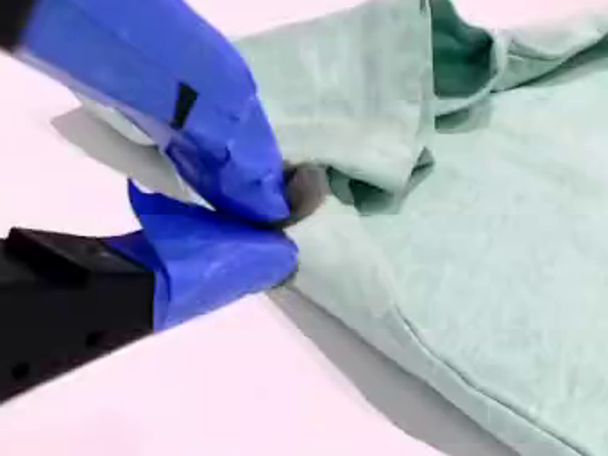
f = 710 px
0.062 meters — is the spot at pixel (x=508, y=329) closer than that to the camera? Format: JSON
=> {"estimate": false}
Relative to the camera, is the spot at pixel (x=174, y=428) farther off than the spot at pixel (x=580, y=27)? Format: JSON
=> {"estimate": false}
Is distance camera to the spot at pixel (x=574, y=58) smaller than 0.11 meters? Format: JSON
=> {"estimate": false}
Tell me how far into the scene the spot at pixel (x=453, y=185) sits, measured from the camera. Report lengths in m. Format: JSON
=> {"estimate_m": 0.188}
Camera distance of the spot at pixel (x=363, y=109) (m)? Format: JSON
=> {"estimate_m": 0.204}
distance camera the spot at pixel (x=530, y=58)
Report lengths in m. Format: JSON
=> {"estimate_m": 0.235}
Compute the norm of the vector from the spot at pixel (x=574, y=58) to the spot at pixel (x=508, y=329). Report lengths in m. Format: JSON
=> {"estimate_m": 0.138}
